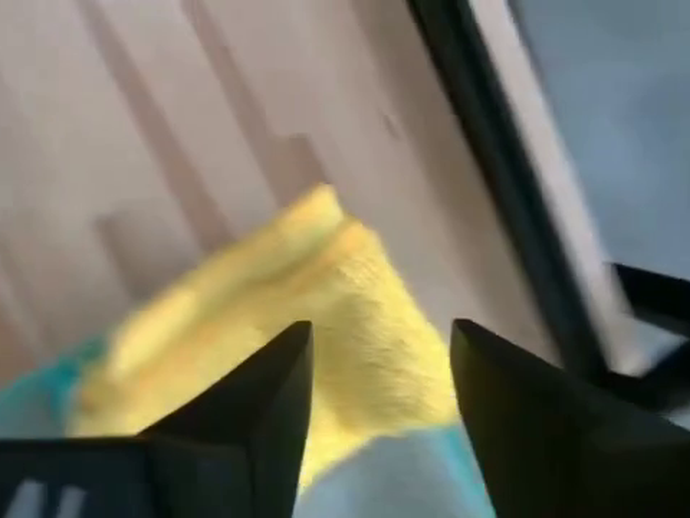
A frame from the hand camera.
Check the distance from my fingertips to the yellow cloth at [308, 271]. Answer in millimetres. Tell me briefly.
The yellow cloth at [308, 271] is located 70 millimetres from the end effector's fingertips.
